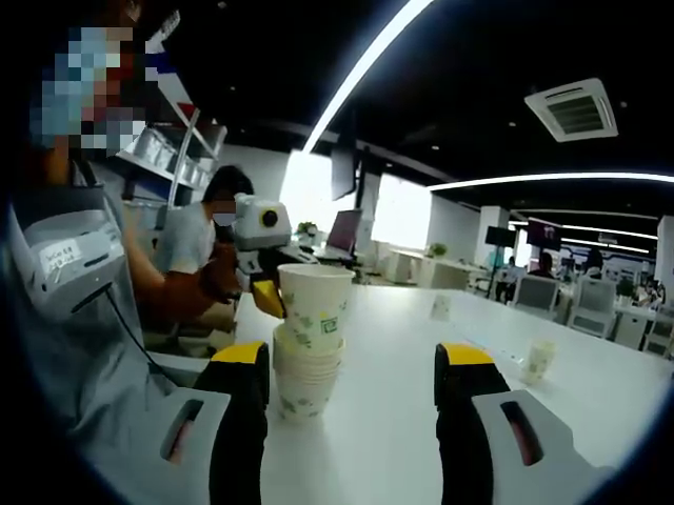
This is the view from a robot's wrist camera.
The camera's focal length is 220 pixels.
Quick one: depth of pixel (x=367, y=304) in metres? Number only.
Answer:
0.76
camera to pixel (x=204, y=133) distance pls
(in metres) Number only.
Answer:
2.64
How far away from the viewer does pixel (x=439, y=68) sit in metres? Number only.
Answer:
1.77
Tell me the distance from the viewpoint to pixel (x=534, y=224). (in metres) Number only.
Answer:
2.14
